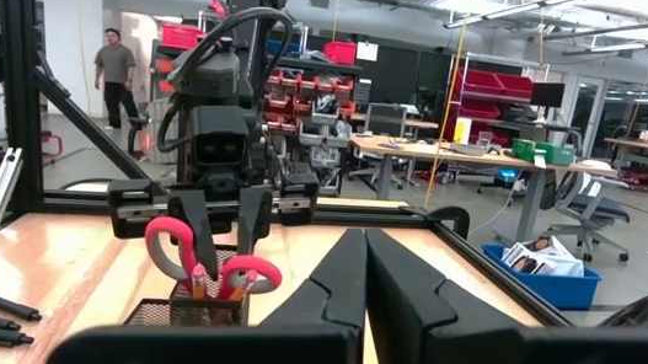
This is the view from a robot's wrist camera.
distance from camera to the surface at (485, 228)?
roughly 3.26 meters
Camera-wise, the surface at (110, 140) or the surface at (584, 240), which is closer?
the surface at (110, 140)
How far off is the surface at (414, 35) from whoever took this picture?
roughly 4.92 meters
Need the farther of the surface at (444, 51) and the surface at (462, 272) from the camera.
the surface at (444, 51)
